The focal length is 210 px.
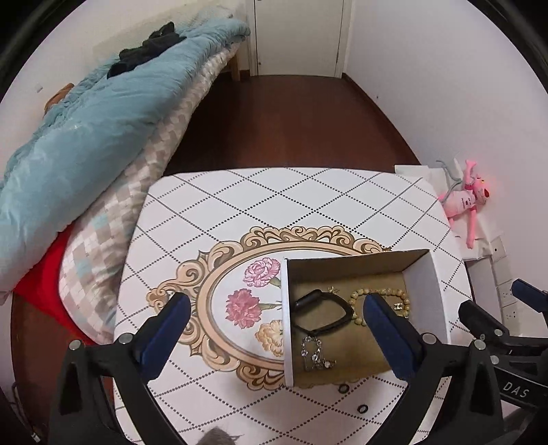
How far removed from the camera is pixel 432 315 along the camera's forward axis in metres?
0.182

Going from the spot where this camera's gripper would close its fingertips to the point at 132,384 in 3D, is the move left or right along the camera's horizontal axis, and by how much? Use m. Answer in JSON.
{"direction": "left", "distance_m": 0.044}

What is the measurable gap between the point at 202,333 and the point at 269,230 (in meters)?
0.166

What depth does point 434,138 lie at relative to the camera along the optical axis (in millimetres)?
751

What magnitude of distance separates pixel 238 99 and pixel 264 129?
521 millimetres

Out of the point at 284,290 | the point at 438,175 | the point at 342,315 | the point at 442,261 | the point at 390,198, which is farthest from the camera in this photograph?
the point at 438,175

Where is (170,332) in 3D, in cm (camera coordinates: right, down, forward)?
(-4.9, 4.7, 8.1)

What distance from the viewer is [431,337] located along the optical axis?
0.063m

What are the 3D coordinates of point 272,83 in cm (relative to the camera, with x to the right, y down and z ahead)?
(-3.1, -135.0, 155.6)

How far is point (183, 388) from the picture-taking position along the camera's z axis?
0.613 feet

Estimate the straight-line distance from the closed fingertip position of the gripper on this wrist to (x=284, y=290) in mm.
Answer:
55

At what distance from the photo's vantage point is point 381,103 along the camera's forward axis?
1185 millimetres

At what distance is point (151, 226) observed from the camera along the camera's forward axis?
0.299 metres

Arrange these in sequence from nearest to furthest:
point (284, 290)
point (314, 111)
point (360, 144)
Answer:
1. point (284, 290)
2. point (360, 144)
3. point (314, 111)

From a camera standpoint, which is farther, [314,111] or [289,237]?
[314,111]

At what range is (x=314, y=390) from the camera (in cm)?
19.1

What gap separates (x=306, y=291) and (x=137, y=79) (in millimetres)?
599

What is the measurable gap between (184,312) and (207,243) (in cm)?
19.2

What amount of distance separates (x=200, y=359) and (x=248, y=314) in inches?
3.38

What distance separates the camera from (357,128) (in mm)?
1194

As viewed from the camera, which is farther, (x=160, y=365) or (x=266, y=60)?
(x=266, y=60)

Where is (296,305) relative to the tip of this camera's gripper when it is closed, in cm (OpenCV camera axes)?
(2.2, 4.1, 8.1)

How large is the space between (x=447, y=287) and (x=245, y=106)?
1.536 metres

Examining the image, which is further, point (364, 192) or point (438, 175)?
point (438, 175)

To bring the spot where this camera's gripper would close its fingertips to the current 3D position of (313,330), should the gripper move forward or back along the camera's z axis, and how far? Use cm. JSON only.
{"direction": "forward", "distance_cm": 8.9}

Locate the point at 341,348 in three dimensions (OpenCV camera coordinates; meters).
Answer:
(0.079, 0.138, 0.214)

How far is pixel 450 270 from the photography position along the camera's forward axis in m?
0.257
